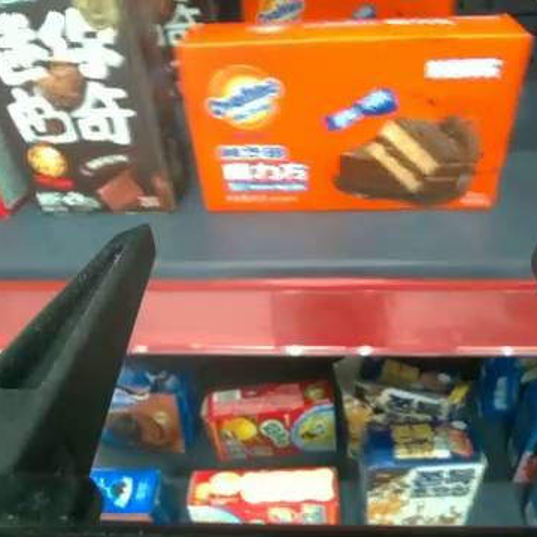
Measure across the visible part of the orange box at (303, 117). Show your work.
Physical size ≈ 17.5 cm
Endpoints: (189, 121), (515, 111)
Apparent size = √((515 - 189)² + (121 - 111)²) = 326 px
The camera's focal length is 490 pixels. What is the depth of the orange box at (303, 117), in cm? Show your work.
Depth = focal length · physical size / apparent size = 490 · 17.5 / 326 = 26.3 cm
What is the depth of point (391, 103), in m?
0.256
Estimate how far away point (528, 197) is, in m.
0.303
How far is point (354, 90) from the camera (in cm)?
25.4
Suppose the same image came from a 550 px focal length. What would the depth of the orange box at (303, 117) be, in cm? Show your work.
Depth = focal length · physical size / apparent size = 550 · 17.5 / 326 = 29.5 cm
